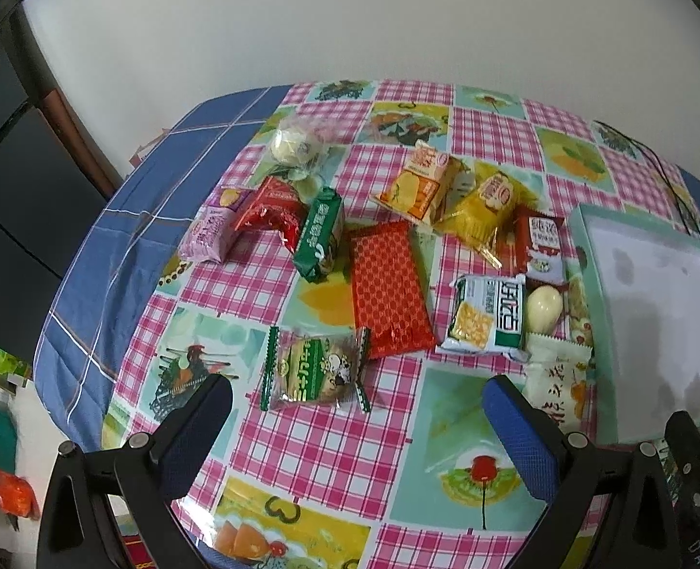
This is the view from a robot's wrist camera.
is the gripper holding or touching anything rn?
No, nothing

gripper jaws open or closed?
Open

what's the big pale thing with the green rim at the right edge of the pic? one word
Tray

Need depth of the green cookie packet near column 315, row 371 from the camera.
199 mm

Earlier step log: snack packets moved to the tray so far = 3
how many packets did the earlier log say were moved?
3 packets

